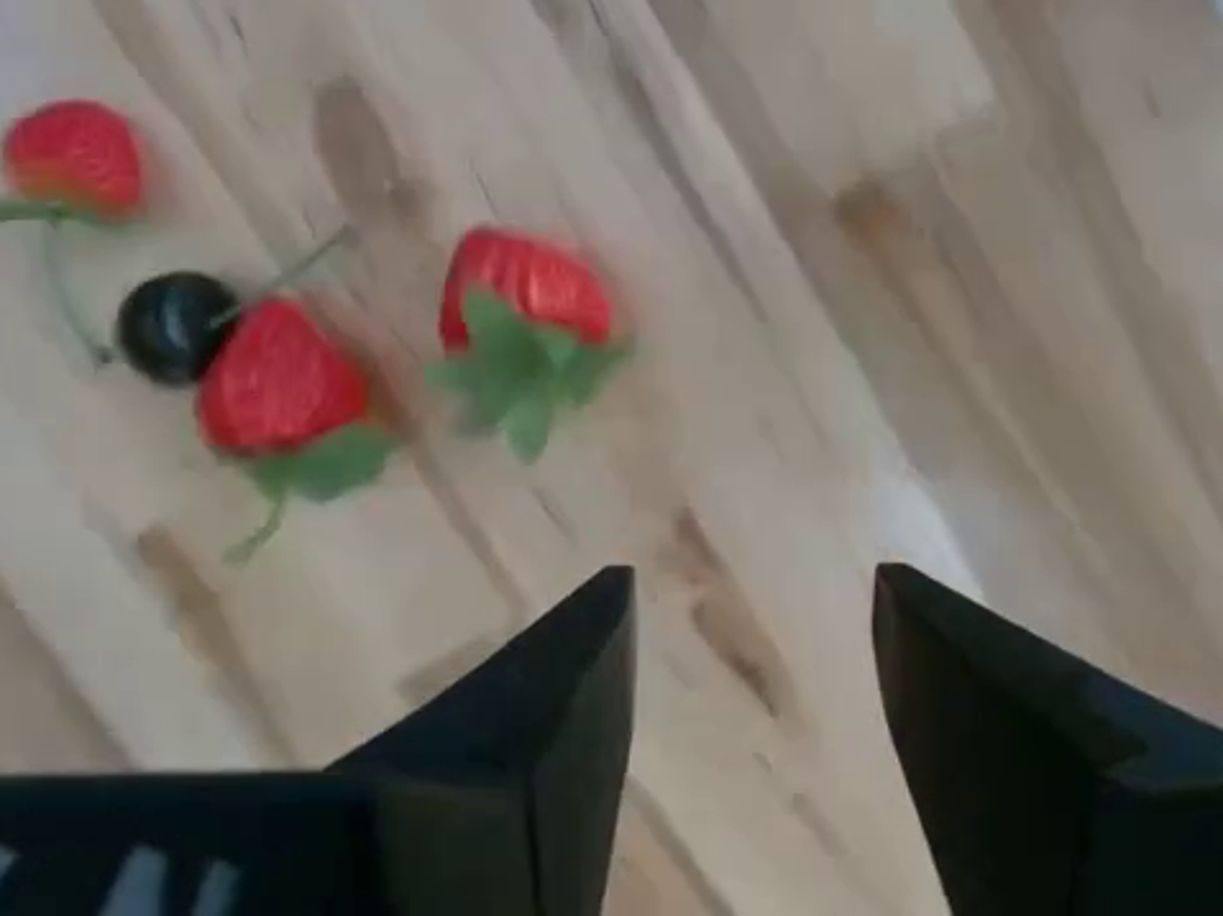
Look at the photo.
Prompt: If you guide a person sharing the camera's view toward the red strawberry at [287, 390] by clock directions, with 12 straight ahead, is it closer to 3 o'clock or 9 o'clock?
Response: 9 o'clock.

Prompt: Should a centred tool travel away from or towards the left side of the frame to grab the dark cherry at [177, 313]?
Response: Towards.

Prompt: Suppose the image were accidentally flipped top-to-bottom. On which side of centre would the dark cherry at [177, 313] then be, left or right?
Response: Left.

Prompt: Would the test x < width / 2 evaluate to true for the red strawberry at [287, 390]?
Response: Yes.

